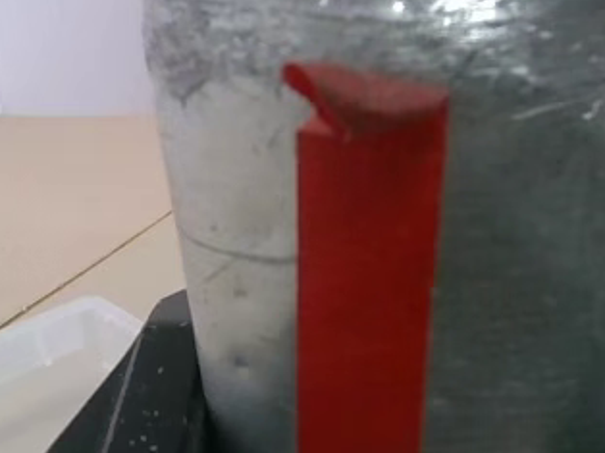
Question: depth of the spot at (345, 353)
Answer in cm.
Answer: 5.7 centimetres.

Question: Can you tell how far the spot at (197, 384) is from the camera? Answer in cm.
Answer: 7.0 centimetres.

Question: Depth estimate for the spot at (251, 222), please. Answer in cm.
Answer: 6.0 centimetres.

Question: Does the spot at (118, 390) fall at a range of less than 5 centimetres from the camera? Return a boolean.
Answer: False

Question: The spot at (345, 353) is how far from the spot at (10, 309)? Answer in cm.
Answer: 36.3 centimetres.

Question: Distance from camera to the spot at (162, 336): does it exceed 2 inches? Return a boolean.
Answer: True

